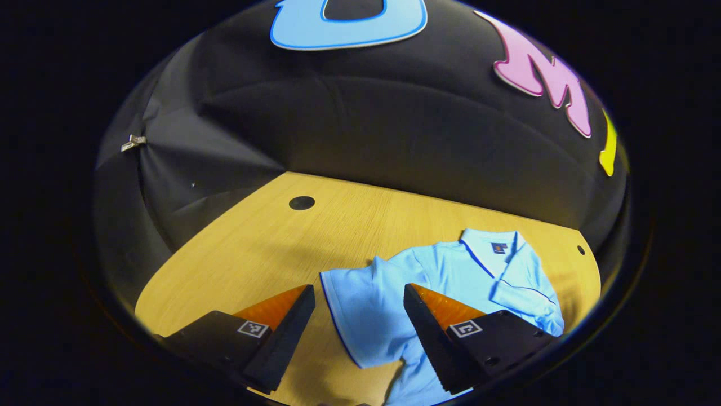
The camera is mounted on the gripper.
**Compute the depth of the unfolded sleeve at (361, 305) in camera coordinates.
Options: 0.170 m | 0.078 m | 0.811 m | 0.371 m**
0.170 m

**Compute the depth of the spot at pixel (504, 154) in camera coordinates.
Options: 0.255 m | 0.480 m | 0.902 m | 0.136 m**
0.255 m

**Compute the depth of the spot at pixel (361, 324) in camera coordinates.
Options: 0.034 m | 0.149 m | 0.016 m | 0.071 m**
0.149 m

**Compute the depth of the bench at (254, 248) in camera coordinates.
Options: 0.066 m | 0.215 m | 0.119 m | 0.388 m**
0.215 m

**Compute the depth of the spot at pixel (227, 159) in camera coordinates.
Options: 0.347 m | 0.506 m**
0.347 m

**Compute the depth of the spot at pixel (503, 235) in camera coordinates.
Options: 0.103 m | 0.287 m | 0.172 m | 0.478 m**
0.287 m

